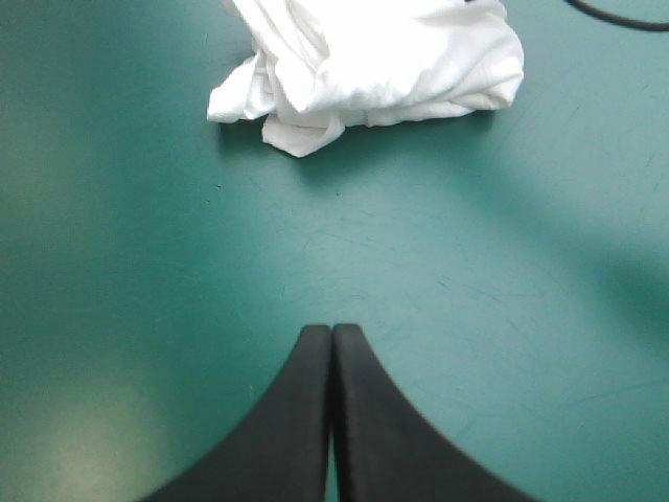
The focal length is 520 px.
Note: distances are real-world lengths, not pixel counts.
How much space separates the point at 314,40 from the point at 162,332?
23.4cm

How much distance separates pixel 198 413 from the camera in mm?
339

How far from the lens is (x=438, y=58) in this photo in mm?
378

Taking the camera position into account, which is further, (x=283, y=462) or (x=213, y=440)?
(x=213, y=440)

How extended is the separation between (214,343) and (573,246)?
0.863ft

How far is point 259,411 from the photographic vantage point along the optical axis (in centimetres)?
8.1

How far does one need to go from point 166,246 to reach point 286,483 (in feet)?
1.075

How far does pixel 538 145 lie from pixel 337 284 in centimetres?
18.8

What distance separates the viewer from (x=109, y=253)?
367mm

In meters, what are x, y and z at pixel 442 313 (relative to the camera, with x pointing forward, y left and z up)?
(0.361, -0.078, -0.062)

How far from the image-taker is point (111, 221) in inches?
14.70

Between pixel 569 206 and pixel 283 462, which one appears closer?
pixel 283 462

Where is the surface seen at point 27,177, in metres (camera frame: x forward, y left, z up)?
(0.381, 0.221, 0.035)

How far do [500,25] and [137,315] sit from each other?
33.9cm

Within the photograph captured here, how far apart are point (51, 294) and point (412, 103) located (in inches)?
11.33

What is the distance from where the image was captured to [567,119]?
1.320ft

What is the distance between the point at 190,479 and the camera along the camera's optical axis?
62 millimetres

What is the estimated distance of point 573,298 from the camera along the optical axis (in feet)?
1.200

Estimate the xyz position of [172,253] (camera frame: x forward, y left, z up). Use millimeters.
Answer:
(368, 112, -20)

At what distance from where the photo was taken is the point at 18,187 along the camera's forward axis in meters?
0.379
